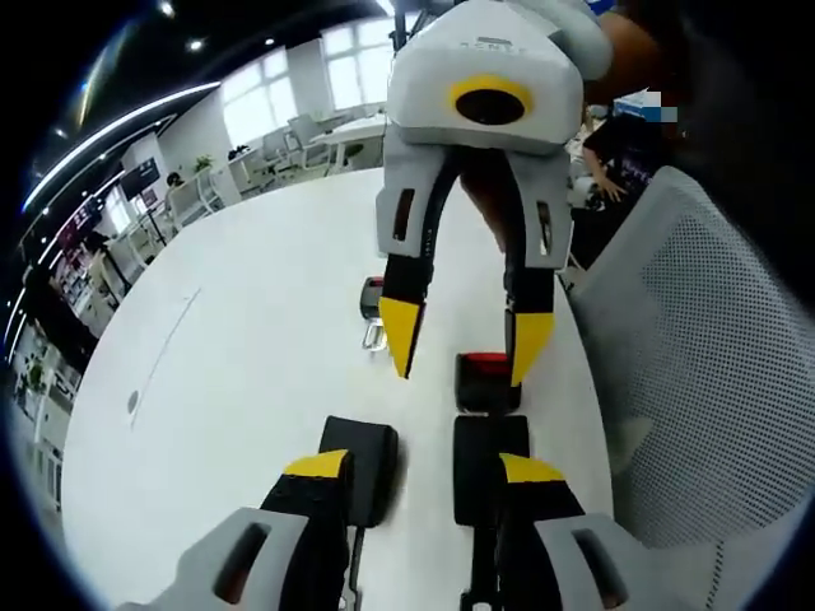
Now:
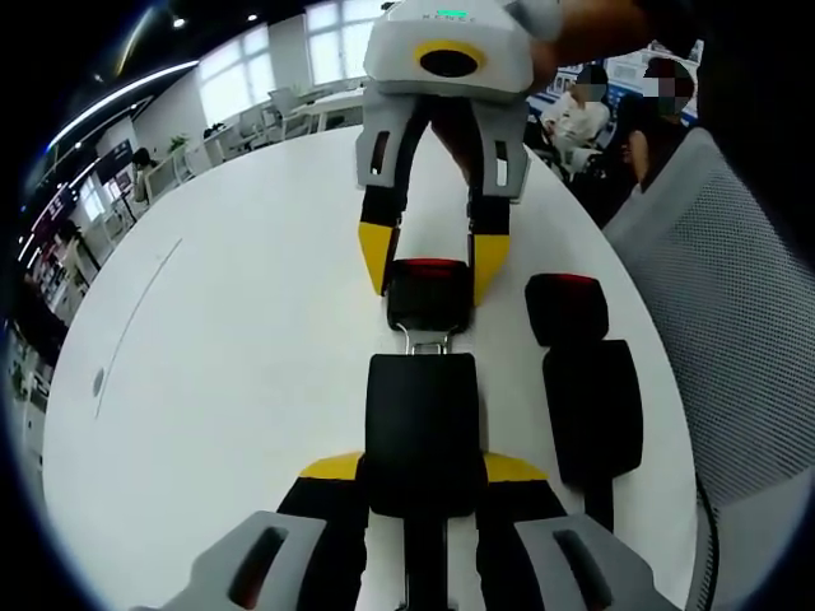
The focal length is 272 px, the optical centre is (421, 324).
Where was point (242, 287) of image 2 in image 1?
[251, 340]
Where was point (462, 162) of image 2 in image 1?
moved
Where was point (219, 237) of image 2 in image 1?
[235, 289]
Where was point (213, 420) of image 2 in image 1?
[227, 440]
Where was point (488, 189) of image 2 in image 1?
moved
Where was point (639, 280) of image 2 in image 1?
[595, 337]
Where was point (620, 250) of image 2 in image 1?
[580, 306]
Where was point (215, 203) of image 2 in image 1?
[233, 250]
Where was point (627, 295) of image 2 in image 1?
[570, 357]
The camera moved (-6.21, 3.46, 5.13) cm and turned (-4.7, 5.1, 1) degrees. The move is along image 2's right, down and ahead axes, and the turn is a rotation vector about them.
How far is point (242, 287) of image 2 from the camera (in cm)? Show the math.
Same point in image 1: (251, 340)
Lens distortion: too large to triangulate
Depth ≈ 20.7 cm
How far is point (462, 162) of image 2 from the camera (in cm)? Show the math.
Same point in image 1: it moved, so can't triangulate
Depth ≈ 16.2 cm
